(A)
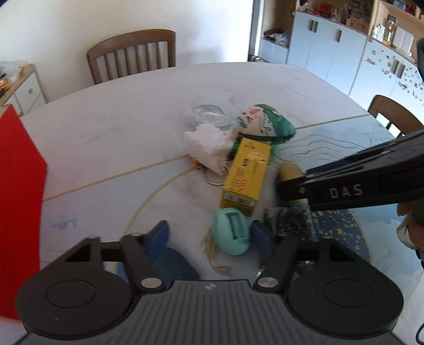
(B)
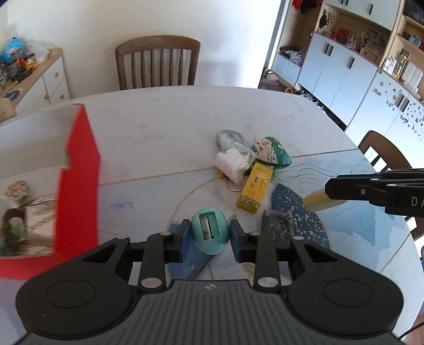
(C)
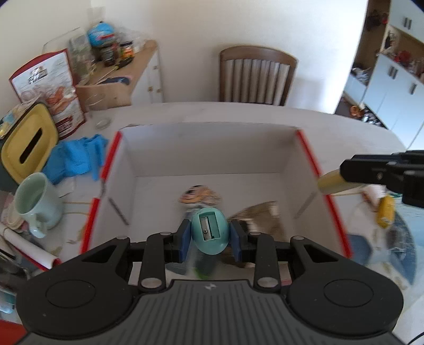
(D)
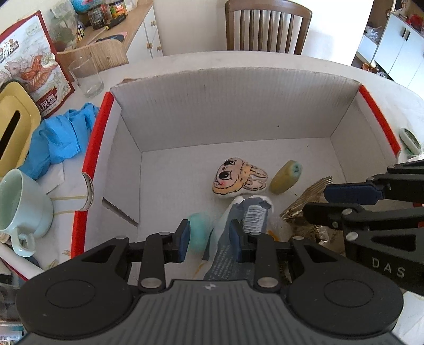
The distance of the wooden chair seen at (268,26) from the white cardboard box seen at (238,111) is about 935 mm.
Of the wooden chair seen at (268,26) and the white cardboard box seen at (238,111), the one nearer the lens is the white cardboard box.
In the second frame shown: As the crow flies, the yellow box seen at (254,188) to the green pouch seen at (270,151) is 79 mm.
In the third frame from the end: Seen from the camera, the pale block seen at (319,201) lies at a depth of 166 mm.
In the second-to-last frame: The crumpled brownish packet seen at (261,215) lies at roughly 276 mm from the camera.
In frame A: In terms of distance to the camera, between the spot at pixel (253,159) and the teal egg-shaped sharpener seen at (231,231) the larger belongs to the spot at pixel (253,159).
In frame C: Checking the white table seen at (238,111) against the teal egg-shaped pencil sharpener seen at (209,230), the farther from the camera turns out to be the white table.
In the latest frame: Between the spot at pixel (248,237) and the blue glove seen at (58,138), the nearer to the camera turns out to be the spot at pixel (248,237).
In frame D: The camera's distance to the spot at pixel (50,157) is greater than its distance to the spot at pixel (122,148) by 49 mm.
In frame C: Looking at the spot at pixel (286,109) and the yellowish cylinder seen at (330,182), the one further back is the spot at pixel (286,109).
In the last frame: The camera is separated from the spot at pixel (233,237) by 122 mm.
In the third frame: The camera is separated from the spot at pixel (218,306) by 49 mm.
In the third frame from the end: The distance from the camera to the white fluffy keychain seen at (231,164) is 293 mm.
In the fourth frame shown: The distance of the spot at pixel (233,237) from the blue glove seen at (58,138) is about 284 mm.
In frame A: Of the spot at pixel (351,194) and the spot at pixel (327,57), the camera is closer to the spot at pixel (351,194).
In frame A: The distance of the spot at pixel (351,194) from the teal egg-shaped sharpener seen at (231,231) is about 88 mm.
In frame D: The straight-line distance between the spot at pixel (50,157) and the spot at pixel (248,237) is 309 mm.
